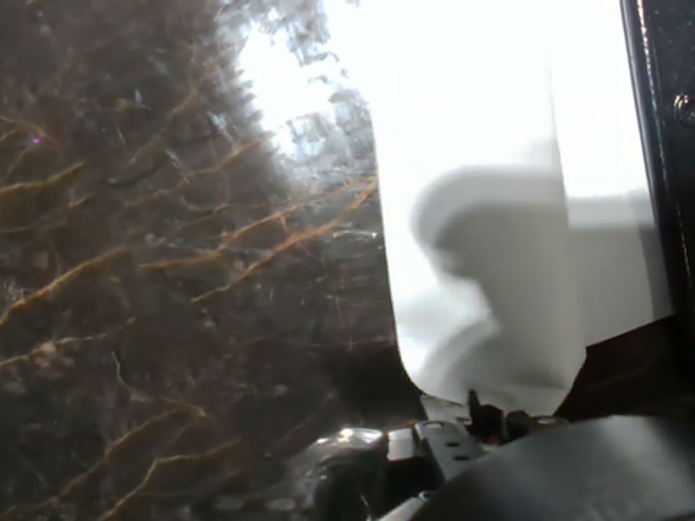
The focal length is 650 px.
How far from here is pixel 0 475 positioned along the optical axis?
0.329 meters

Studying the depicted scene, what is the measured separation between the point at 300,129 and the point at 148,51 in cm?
7.3

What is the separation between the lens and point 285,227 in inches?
11.55

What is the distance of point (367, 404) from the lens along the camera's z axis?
30.6 cm

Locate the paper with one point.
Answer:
(488,174)

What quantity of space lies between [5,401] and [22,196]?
0.334ft

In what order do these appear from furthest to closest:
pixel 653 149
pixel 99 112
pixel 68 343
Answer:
1. pixel 68 343
2. pixel 99 112
3. pixel 653 149

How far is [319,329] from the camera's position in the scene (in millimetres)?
301

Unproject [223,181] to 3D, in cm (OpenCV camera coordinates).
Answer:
(-5.5, -3.5, 29.2)

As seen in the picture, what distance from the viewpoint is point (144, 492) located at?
325 mm

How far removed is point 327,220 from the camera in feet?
0.955

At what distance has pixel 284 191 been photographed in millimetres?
290

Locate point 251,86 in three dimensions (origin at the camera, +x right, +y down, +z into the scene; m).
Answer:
(-0.041, -0.075, 0.283)

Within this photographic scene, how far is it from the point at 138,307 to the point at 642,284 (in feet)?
0.741

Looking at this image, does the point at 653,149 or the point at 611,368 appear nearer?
the point at 653,149

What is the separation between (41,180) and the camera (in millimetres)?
299

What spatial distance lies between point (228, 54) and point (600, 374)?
0.216 m

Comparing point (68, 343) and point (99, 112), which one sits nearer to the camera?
point (99, 112)
